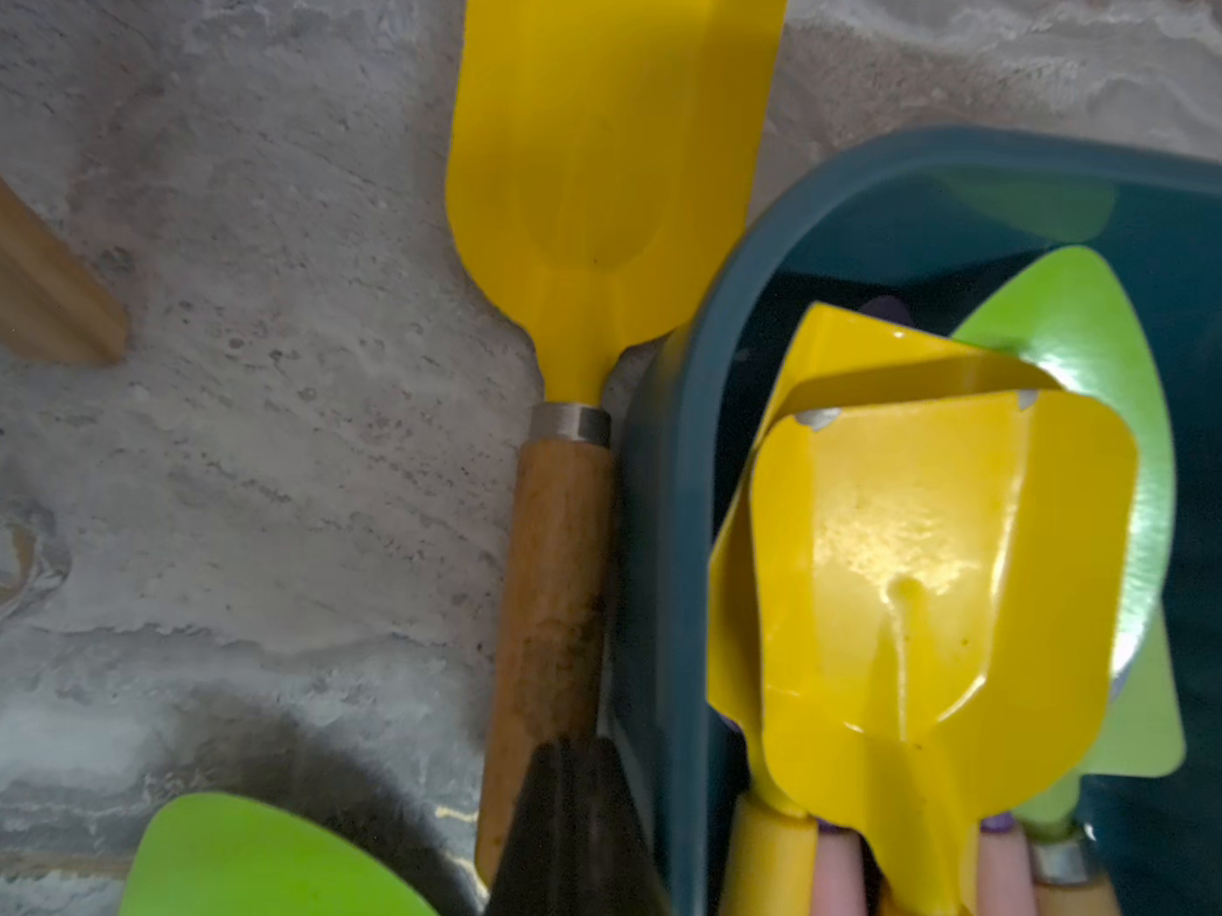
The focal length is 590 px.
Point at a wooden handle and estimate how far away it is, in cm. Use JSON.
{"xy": [549, 648], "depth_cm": 11.3}
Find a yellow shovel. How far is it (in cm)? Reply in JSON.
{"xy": [625, 18], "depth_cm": 13.1}
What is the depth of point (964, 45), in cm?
16.4
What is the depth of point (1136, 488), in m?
0.119
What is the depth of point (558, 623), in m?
0.113
